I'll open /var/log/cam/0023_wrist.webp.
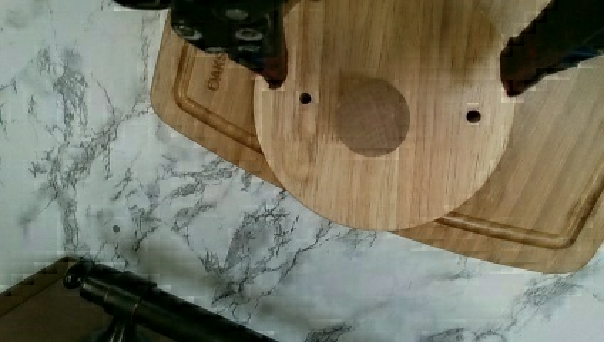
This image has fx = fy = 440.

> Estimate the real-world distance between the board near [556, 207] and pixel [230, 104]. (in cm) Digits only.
20.9
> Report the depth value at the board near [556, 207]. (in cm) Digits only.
26.3
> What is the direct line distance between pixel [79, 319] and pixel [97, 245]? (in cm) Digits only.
6.9
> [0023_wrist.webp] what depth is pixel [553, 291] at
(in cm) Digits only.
29.3
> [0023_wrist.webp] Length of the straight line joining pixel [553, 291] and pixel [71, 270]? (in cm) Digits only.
30.2
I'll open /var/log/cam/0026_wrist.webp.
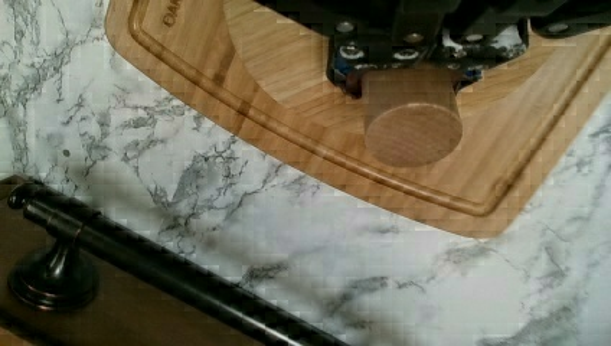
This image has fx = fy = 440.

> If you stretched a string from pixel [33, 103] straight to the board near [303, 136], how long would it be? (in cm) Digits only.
20.9
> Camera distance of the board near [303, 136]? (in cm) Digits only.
29.4
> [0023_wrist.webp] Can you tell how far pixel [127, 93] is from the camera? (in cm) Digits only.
31.0
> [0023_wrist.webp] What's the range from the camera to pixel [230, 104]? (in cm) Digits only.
28.1
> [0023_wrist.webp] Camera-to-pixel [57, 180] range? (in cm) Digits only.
33.9
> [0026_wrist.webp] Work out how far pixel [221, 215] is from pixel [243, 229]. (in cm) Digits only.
2.0
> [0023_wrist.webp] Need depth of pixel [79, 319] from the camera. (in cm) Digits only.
29.2
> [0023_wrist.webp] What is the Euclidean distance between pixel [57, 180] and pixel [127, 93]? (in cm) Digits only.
9.5
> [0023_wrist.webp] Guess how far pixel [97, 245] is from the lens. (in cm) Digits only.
34.6
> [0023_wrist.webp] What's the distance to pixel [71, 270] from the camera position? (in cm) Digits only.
25.3
